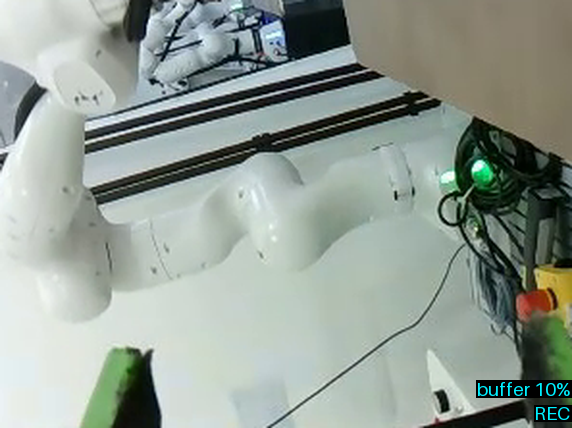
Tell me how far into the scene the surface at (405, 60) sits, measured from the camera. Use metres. roughly 0.929 m
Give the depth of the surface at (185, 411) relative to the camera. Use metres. roughly 2.232 m
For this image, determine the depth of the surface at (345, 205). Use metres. roughly 1.038 m
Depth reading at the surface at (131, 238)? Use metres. roughly 0.997 m
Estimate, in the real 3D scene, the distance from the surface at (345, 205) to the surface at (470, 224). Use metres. roughly 0.204 m
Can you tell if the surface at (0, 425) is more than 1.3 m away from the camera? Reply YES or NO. YES
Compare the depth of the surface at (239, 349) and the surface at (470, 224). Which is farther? the surface at (239, 349)
